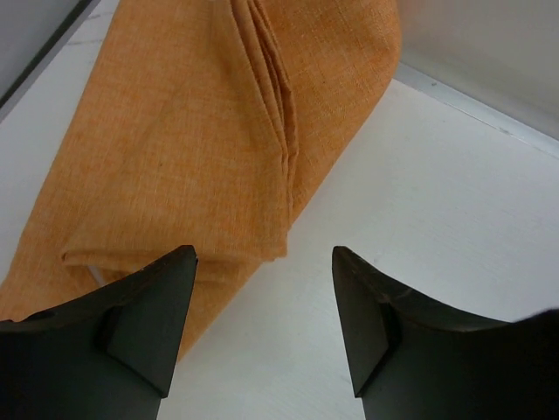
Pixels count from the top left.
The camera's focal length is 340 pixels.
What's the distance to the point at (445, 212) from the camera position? 0.303 m.
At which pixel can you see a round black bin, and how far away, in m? I can't spot any round black bin.
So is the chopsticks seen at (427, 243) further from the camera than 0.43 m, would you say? I don't see any chopsticks in this image.
